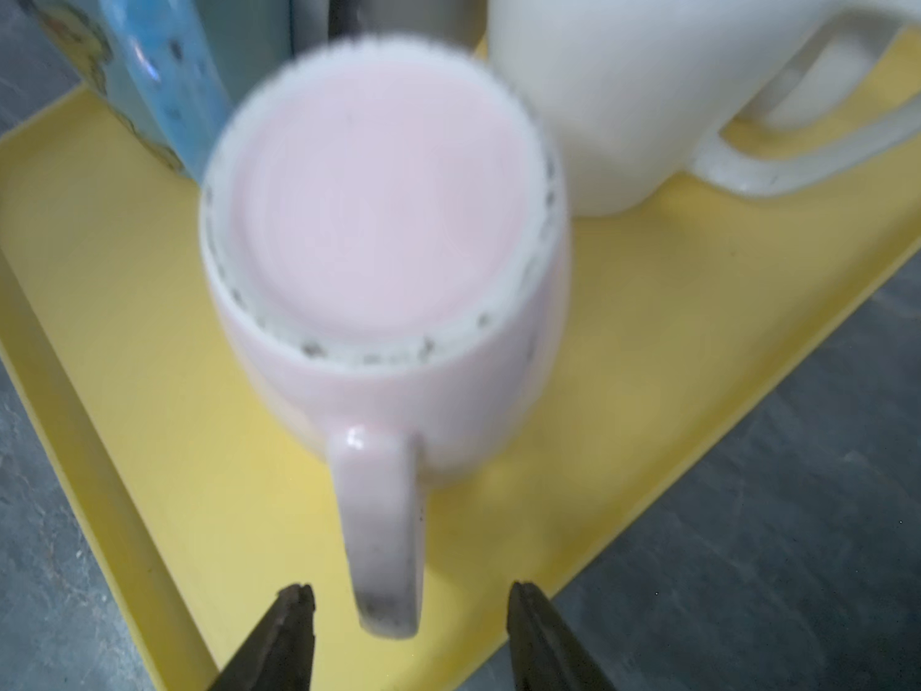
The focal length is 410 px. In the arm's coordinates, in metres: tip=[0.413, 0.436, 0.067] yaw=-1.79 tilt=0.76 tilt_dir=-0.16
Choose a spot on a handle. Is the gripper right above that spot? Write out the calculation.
Handle: at (382, 525)
Going straight down, the gripper lands at: (404, 604)
Error right in the image ≈ -0.002 m
Error up in the image ≈ 0.017 m
Image right, in the arm's axes = (cos(yaw), sin(yaw)) = (cos(-1.79), sin(-1.79)) = (-0.217, -0.976)
Image up, in the arm's axes = (-sin(yaw), cos(yaw)) = (0.976, -0.217)
Move = error right × image right + error up × image up = -0.002 × (-0.217, -0.976) + 0.017 × (0.976, -0.217) = (0.017, -0.002) m
New position = tip + move = (0.413, 0.436) + (0.017, -0.002) = (0.430, 0.434) m
Distance to move = √(0.017² + (-0.002)²) = 0.017 m
Lined up (within 0.02 m)? 0.017 < 0.02, so yes
